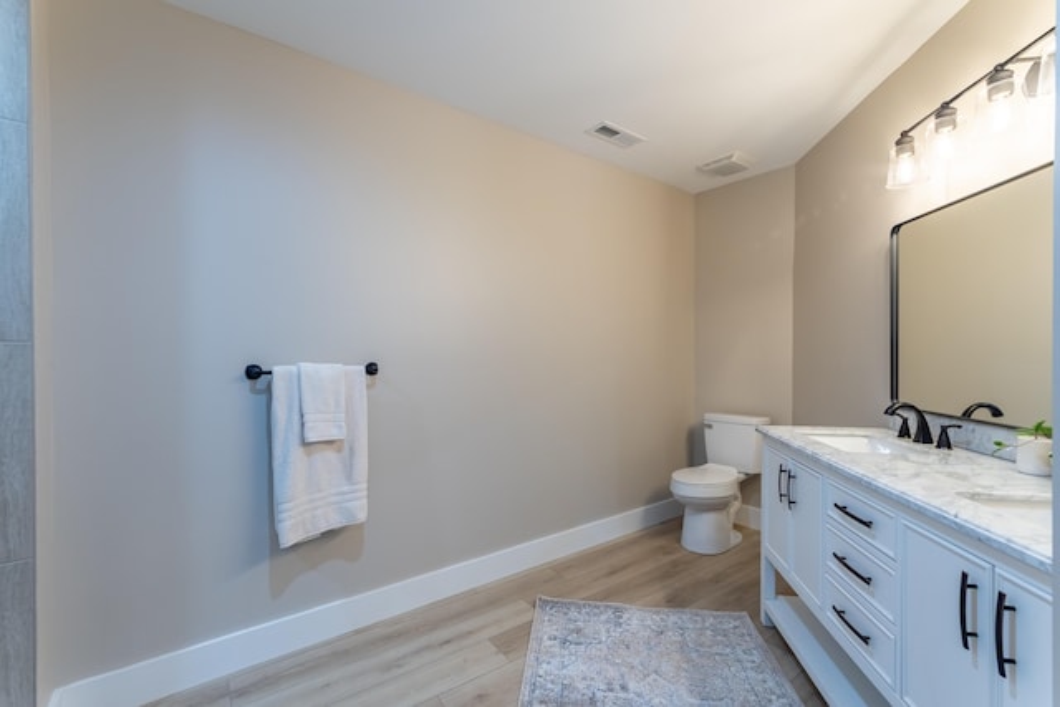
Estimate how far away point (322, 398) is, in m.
1.782
